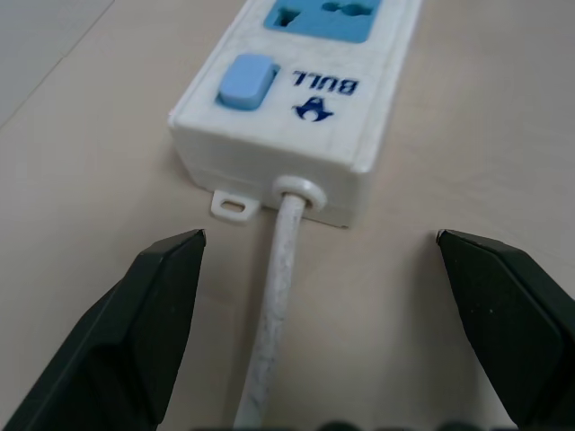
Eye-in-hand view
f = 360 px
Pixel (415, 308) is at a depth of 10.3 centimetres.
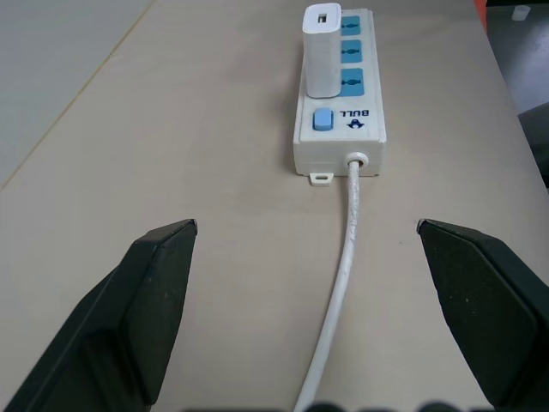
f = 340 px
Pixel (200, 142) is at a depth of 26.5 centimetres.
